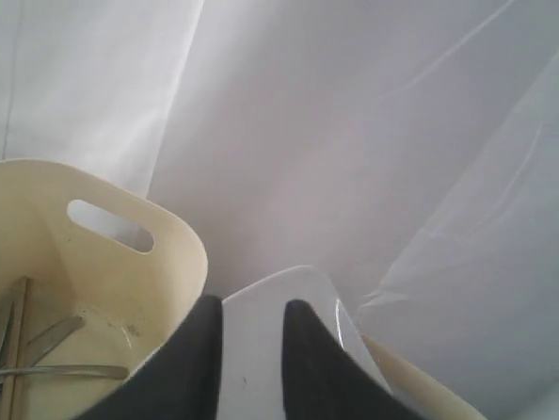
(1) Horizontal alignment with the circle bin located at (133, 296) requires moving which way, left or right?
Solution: Left.
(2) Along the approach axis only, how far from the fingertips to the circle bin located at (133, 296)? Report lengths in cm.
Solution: 25.3 cm.
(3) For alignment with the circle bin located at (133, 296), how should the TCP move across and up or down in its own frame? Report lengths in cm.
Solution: Left: 10.4 cm and down: 14.2 cm.
